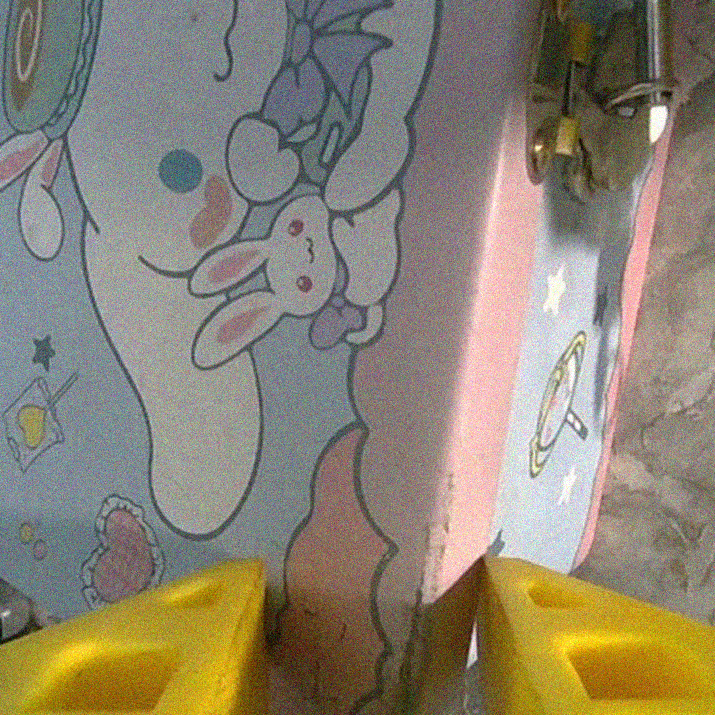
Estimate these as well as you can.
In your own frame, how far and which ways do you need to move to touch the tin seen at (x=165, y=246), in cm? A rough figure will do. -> Shift 3 cm left, 4 cm up and 3 cm forward.
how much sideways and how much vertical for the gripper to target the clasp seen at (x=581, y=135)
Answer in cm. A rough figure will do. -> 3 cm right and 5 cm up in the gripper's own frame.
